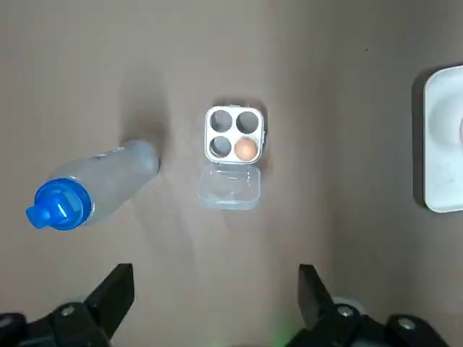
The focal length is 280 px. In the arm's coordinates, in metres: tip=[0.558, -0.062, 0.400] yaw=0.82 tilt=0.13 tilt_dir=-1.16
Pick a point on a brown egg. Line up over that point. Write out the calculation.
Brown egg: at (244, 147)
Spot straight below the gripper: (241, 157)
Gap right in the picture ≈ 0.006 m
Gap up in the picture ≈ 0.017 m
Picture right, in the arm's axes = (cos(yaw), sin(yaw)) = (cos(0.82), sin(0.82)) = (0.682, 0.731)
Picture up, in the arm's axes = (-sin(yaw), cos(yaw)) = (-0.731, 0.682)
Move = gap right · picture right + gap up · picture up = 0.006 · (0.682, 0.731) + 0.017 · (-0.731, 0.682) = (-0.008, 0.016) m
New position = tip + move = (0.558, -0.062) + (-0.008, 0.016) = (0.550, -0.046) m
Length of the move = √((-0.008)² + 0.016²) = 0.018 m
Already lined up (within 0.02 m)? 0.018 < 0.02, so yes
